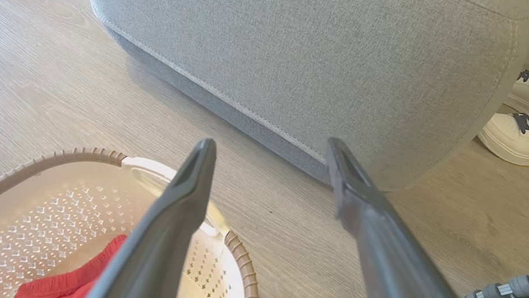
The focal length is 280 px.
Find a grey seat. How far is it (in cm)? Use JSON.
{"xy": [315, 30], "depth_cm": 26.7}
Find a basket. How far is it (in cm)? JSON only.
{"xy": [0, 214], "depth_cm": 22.2}
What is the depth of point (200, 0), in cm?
31.4
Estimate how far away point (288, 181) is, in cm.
46.0
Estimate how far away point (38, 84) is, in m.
0.458
